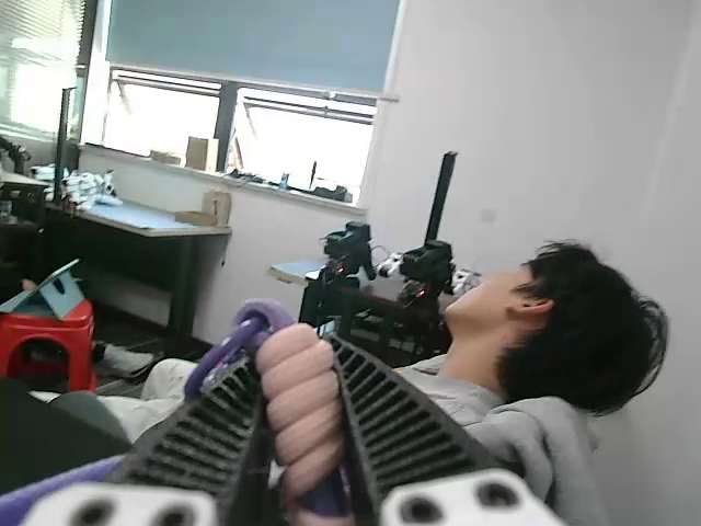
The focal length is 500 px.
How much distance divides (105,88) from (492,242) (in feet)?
6.999

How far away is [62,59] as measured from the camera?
97.65 inches

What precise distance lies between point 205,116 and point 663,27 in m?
1.829

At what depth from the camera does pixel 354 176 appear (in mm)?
2033

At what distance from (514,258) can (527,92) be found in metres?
0.576

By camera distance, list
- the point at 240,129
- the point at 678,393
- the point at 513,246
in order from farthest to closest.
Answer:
the point at 240,129, the point at 513,246, the point at 678,393

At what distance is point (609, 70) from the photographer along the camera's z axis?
1.605 meters

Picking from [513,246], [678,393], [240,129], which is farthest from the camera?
[240,129]

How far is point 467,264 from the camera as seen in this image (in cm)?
185.2

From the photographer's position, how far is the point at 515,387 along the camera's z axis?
61.9 centimetres

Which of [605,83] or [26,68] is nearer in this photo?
[605,83]

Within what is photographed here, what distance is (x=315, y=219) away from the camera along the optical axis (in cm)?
208.4

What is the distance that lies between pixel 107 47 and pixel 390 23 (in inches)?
59.87

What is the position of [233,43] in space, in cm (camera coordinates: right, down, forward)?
(-49.2, -94.3, 220.5)

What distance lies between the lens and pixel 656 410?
4.712 ft

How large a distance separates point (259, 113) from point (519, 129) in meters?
1.119

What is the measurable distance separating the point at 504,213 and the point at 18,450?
159.3 cm

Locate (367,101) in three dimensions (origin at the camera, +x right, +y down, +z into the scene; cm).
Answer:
(9.1, -62.1, 199.1)

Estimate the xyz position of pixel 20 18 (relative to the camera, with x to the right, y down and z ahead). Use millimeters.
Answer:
(-1500, -1099, 2277)

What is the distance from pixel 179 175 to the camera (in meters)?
2.374

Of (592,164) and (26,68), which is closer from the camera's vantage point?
(592,164)

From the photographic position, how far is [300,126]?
212.9cm

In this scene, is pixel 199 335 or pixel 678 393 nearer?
pixel 678 393
